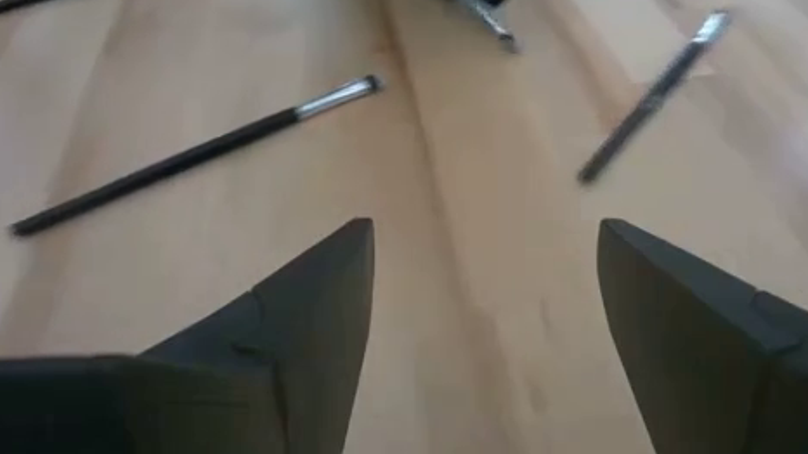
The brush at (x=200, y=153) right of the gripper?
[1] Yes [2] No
[2]
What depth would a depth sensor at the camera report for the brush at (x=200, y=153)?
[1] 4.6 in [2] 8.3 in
[2]
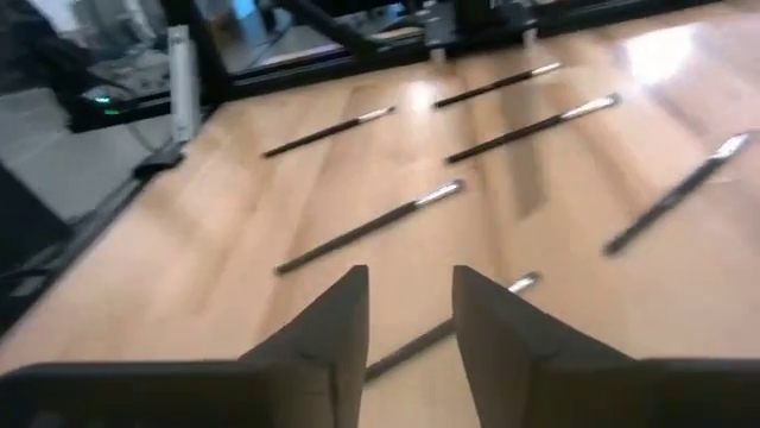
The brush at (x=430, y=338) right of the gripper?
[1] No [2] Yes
[2]
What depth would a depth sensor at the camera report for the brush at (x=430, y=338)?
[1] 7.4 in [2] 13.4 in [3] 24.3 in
[1]
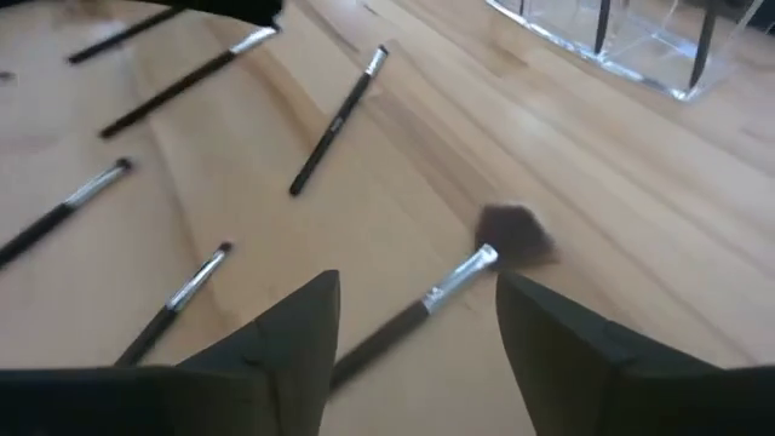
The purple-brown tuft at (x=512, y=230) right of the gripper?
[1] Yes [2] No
[1]
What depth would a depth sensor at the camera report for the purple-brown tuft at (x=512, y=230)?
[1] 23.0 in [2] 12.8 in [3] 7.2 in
[3]
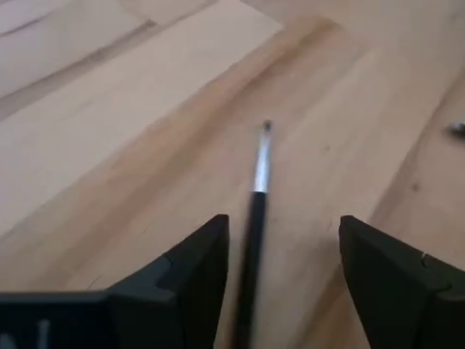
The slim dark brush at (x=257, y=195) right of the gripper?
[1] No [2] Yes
[1]
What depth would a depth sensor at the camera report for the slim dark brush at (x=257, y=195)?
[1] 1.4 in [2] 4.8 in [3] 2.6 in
[2]
